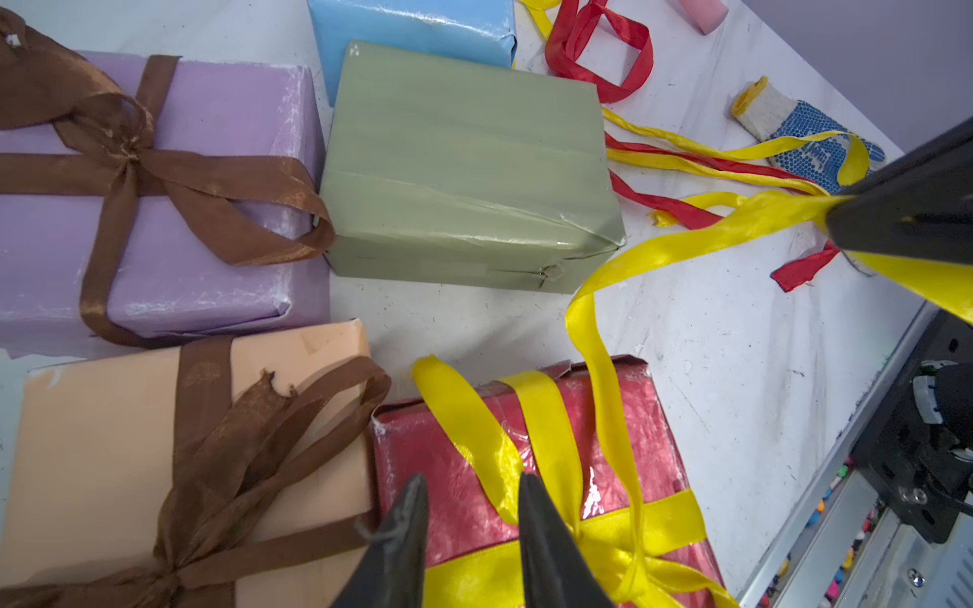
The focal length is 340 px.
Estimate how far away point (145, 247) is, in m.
0.144
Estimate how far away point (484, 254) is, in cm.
19.7
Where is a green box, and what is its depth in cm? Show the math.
Location: (463, 157)
Opposite edges: (327, 154), (619, 205)
Size in the image = √((619 - 327)² + (205 - 154)²) = 296 px
True size ≈ 17.1 cm
Distance from the camera = focal length · true size / size in the image = 340 · 17.1 / 296 = 19.6 cm
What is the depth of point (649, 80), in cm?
35.2
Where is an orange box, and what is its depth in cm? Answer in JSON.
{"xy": [95, 420], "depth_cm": 13.3}
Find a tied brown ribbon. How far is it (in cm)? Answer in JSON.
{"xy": [211, 475], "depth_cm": 12.8}
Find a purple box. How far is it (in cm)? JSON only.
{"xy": [221, 116], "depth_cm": 17.0}
